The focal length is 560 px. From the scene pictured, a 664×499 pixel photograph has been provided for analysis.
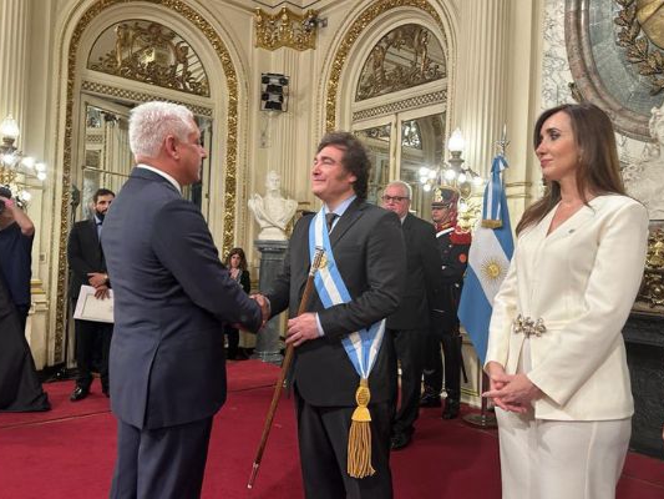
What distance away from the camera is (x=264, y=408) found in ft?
13.3

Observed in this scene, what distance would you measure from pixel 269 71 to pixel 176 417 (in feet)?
19.4

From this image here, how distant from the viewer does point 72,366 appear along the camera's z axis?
215 inches

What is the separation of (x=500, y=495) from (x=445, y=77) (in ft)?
13.1

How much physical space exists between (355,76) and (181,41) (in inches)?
79.0

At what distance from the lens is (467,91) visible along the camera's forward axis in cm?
447

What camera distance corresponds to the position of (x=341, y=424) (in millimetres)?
1662

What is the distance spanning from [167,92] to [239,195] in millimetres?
1372

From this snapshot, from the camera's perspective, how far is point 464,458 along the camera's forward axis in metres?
3.10

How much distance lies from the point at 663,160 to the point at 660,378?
1.25m

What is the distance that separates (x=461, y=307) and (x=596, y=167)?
239cm

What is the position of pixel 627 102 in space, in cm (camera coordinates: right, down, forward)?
(195, -97, 361)

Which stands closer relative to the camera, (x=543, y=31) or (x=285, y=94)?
(x=543, y=31)

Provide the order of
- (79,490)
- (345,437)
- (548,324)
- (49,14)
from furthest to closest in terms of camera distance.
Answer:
(49,14), (79,490), (345,437), (548,324)

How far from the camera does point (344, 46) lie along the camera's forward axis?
6312 millimetres

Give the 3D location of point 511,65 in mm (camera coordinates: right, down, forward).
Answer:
(1422, -1456, 4362)

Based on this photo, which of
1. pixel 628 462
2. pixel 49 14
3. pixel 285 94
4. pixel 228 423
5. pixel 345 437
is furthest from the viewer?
pixel 285 94

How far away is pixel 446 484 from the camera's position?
2736 millimetres

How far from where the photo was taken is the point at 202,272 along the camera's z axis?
143 centimetres

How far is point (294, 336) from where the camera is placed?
5.33ft

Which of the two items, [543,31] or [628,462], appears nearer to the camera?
[628,462]

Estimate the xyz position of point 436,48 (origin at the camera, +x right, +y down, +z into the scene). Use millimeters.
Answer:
(1049, -2014, 5543)

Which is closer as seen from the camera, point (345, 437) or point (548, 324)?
point (548, 324)
